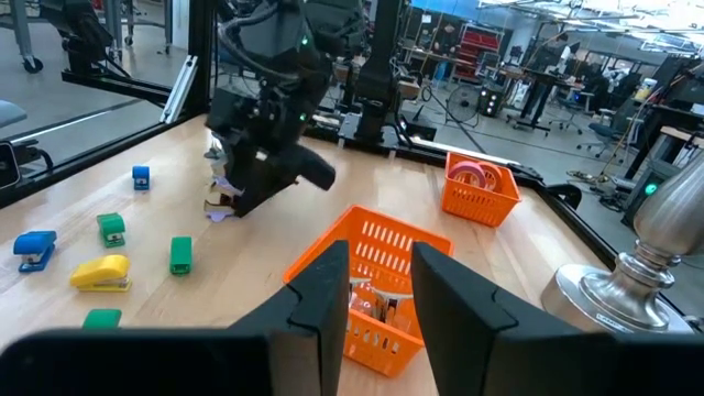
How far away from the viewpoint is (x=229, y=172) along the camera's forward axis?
39.7 cm

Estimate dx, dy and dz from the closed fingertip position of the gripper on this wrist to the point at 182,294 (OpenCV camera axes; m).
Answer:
(-0.151, 0.062, 0.185)

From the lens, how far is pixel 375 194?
55.4 centimetres

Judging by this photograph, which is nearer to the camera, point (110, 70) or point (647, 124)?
point (110, 70)

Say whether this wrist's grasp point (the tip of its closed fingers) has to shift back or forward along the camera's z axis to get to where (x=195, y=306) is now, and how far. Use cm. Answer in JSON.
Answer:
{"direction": "forward", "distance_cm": 17.6}

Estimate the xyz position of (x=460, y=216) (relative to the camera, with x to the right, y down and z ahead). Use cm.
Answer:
(16.9, 2.8, 54.5)

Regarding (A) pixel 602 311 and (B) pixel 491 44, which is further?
(B) pixel 491 44

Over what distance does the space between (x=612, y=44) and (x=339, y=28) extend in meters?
4.36

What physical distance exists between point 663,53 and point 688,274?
220.3 centimetres

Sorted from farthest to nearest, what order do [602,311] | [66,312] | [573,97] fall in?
[573,97] → [602,311] → [66,312]

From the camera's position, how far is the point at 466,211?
1.761ft

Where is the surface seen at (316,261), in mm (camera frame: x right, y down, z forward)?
(-8, 16, 88)

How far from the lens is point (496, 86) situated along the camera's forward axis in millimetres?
3781

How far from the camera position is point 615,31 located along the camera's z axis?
134.63 inches

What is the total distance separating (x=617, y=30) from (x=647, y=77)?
21.88 inches

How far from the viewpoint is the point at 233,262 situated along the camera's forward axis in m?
0.34

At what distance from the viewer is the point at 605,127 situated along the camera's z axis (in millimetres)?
3794

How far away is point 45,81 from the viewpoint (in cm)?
261.0

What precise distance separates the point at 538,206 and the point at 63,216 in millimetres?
713

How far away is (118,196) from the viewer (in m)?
0.40

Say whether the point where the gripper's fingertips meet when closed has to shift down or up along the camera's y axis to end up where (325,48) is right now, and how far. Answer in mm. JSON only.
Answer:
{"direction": "up", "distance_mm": 174}

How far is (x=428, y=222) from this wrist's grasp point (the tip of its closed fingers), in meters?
0.41

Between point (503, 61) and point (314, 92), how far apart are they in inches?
156.68

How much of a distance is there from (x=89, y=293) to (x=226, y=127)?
0.19 meters

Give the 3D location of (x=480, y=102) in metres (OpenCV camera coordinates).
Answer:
(1.387, -1.011, 3.780)

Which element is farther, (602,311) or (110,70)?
(110,70)

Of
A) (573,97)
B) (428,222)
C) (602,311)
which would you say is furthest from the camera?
(573,97)
